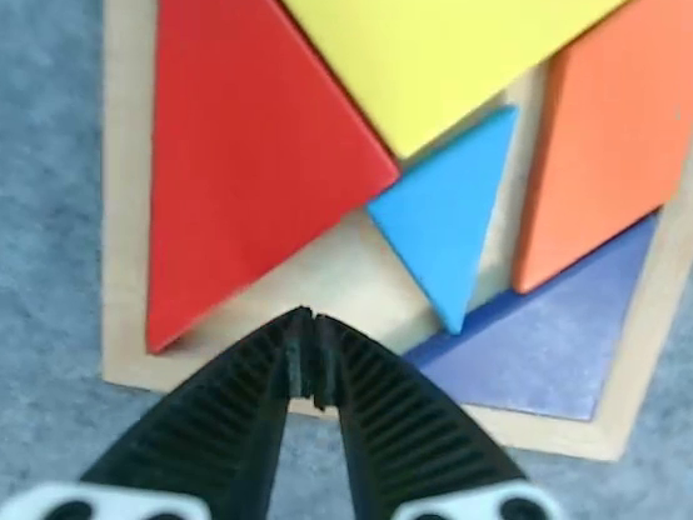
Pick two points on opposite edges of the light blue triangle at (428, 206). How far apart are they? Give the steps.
Physical span ≈ 2.2 cm
Opposite edges: (382, 194), (487, 221)
Span in pixels = sqrt((487 - 382)^2 + (221 - 194)^2) = 108 px
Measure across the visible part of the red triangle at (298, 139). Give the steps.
Physical span ≈ 4.4 cm
Opposite edges: (154, 134), (379, 142)
Span in pixels = sqrt((379 - 154)^2 + (142 - 134)^2) = 225 px
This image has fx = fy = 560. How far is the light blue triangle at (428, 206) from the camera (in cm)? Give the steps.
Depth = focal length * physical span / span in pixels = 560 * 2.2 / 108 = 11.4 cm
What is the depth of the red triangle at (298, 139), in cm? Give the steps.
Depth = focal length * physical span / span in pixels = 560 * 4.4 / 225 = 11.0 cm
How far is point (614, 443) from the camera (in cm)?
12.8
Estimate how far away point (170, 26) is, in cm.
10.3
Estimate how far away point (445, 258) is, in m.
0.117
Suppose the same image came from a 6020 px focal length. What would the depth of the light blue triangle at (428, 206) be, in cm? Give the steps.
Depth = focal length * physical span / span in pixels = 6020 * 2.2 / 108 = 122.6 cm
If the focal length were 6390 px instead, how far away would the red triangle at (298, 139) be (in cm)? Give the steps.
Depth = focal length * physical span / span in pixels = 6390 * 4.4 / 225 = 125.0 cm
